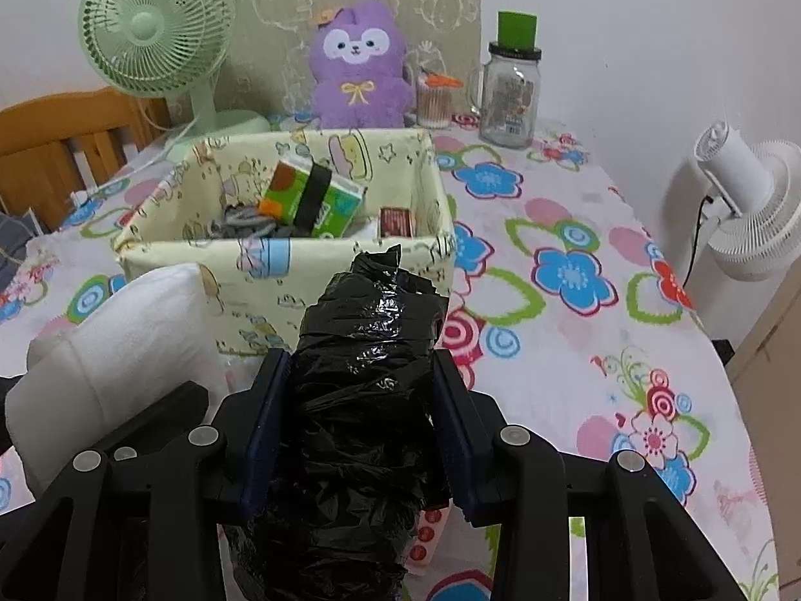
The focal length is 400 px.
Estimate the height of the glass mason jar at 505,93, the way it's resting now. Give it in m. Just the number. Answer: 0.125
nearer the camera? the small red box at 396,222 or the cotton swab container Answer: small red box
